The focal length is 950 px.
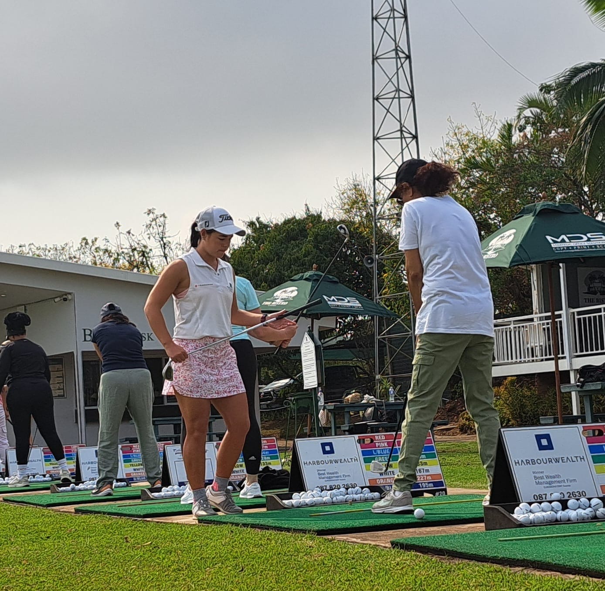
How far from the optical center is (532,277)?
2416 centimetres

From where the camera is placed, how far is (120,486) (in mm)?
9531

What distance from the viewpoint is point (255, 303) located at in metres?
7.25

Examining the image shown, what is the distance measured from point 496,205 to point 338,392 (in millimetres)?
8676

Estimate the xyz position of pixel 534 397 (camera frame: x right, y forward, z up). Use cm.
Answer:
(537, 2191, -236)

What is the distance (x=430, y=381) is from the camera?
486cm

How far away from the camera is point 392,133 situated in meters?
25.8

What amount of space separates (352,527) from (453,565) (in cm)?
133

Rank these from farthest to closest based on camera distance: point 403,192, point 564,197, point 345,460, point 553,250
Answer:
1. point 564,197
2. point 553,250
3. point 345,460
4. point 403,192

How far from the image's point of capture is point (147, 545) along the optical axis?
4246 millimetres

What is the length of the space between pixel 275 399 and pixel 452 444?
4806 mm

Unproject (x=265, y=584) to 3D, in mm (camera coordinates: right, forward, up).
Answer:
(-122, 3145, -962)

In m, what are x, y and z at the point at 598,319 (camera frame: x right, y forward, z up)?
(6.37, 20.38, -0.51)

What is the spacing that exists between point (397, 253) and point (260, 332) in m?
21.8

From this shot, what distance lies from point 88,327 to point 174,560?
49.0 feet

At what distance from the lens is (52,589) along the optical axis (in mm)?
3391

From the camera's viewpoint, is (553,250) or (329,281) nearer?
(553,250)

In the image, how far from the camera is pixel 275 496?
582cm

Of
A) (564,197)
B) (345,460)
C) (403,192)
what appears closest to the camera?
(403,192)

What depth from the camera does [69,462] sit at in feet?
43.9

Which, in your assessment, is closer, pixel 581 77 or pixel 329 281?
pixel 329 281

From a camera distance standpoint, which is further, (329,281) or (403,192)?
(329,281)

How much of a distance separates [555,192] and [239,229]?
24.5 metres
